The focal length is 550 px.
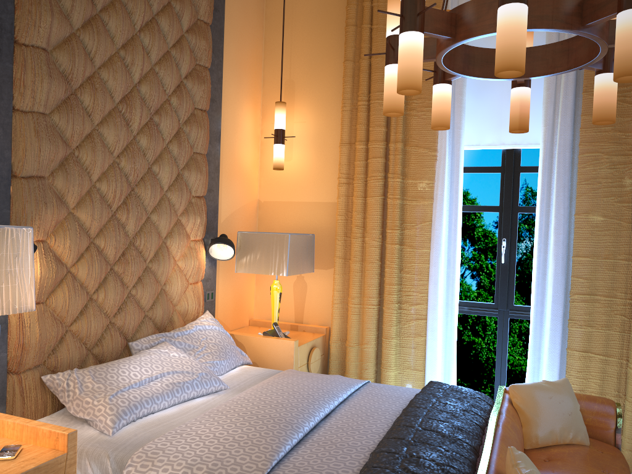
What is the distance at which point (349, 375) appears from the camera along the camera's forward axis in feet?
13.6

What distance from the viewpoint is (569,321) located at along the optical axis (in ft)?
12.0

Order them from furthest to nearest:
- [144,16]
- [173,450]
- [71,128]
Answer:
[144,16] > [71,128] > [173,450]

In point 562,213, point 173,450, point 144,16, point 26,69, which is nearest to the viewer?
point 173,450

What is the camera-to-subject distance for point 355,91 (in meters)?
4.16

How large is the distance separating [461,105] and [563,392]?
6.84 feet

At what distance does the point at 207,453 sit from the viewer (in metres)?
2.15

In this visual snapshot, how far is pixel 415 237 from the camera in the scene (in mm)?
4008

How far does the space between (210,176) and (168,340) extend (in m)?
1.22

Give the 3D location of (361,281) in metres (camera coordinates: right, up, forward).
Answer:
(0.34, -0.25, 4.12)

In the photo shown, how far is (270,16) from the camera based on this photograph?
15.0 ft

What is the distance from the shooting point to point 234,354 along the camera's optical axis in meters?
3.53

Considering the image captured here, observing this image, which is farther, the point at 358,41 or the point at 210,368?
the point at 358,41

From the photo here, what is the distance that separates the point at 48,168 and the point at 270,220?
224 centimetres

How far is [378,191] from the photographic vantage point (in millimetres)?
4034

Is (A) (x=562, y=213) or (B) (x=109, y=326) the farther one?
(A) (x=562, y=213)

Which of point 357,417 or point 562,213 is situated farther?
point 562,213

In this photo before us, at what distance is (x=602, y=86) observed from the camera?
7.41 feet

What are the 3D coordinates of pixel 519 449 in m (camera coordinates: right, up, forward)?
(0.91, -0.90, 2.46)

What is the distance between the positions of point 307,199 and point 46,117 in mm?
2289

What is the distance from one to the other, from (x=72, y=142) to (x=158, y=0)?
110 centimetres

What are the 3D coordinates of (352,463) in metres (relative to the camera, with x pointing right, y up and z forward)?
(0.14, -0.84, 2.14)

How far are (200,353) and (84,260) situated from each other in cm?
93
